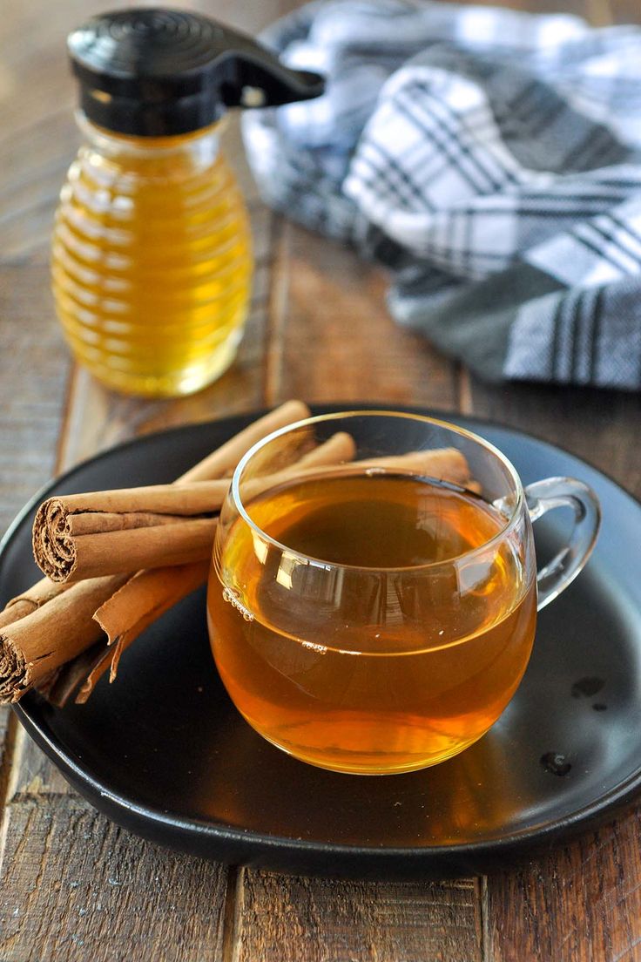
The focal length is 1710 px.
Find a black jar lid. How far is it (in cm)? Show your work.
Pixel: (175, 72)
Opposite edges: (71, 64), (323, 84)
Size in pixels = sqrt((323 - 71)^2 + (84 - 64)^2) = 253 px
Physical size ≈ 8.8 cm
Distance from the camera = focal length * physical size / size in pixels = 1710 * 8.8 / 253 = 59.5 cm
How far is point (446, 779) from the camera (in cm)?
45.7
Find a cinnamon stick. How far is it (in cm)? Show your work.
Pixel: (139, 525)
Opposite edges: (36, 556), (353, 455)
Size in pixels = sqrt((353 - 36)^2 + (556 - 455)^2) = 333 px
Physical size ≈ 9.3 cm
Distance from the camera = focal length * physical size / size in pixels = 1710 * 9.3 / 333 = 47.8 cm
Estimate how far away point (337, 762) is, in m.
0.451
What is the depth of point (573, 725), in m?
0.475
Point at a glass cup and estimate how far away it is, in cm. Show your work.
Pixel: (381, 586)
Opposite edges: (251, 722), (504, 457)
Size in pixels = sqrt((504 - 251)^2 + (722 - 457)^2) = 366 px
Physical size ≈ 9.6 cm
Distance from the camera = focal length * physical size / size in pixels = 1710 * 9.6 / 366 = 44.9 cm
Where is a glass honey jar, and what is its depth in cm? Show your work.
Pixel: (158, 198)
Opposite edges: (141, 395), (176, 10)
Size in pixels = sqrt((176 - 141)^2 + (395 - 10)^2) = 387 px
Physical size ≈ 14.2 cm
Distance from the camera = focal length * physical size / size in pixels = 1710 * 14.2 / 387 = 62.7 cm
